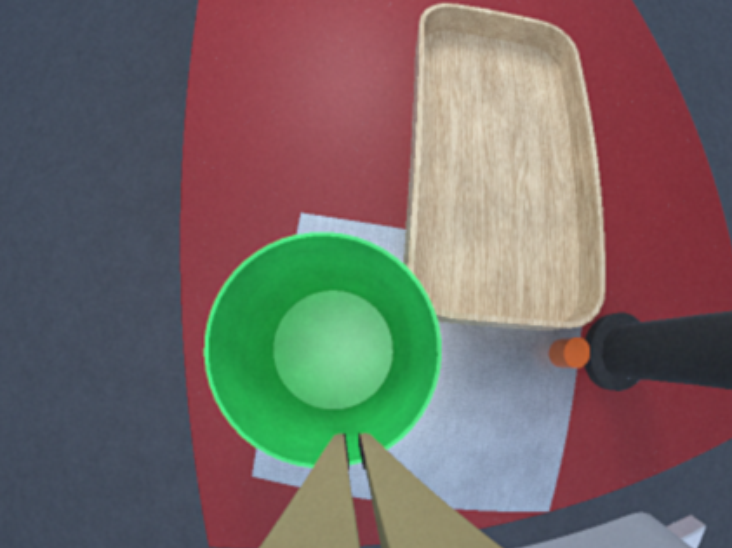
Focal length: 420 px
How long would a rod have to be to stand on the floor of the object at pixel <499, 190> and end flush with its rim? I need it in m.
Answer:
0.049 meters
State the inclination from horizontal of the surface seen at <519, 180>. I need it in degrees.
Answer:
0 degrees
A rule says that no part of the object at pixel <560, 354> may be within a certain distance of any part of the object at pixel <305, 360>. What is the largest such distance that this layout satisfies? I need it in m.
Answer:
0.164 meters
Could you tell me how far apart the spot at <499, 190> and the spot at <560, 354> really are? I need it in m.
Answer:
0.193 meters
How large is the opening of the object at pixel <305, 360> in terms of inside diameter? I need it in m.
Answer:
0.163 meters
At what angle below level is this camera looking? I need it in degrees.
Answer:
80 degrees
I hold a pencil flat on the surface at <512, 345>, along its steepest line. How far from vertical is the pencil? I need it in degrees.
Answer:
90 degrees
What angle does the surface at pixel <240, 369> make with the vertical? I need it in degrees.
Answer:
9 degrees
